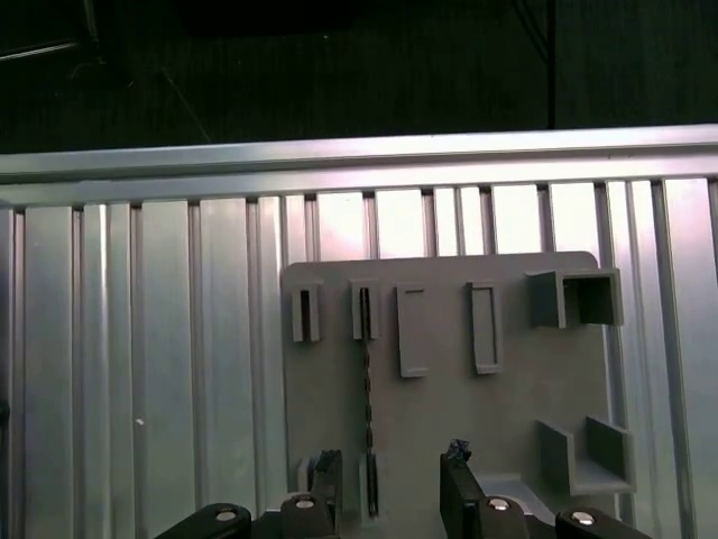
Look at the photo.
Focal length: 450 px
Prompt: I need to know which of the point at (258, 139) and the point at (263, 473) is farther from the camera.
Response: That's the point at (258, 139).

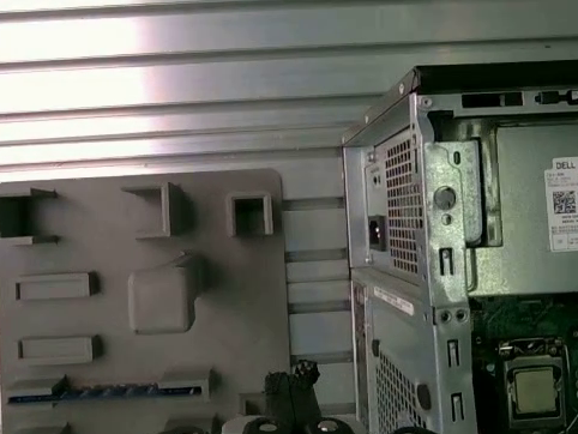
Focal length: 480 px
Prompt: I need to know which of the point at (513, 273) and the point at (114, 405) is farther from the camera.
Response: That's the point at (114, 405).

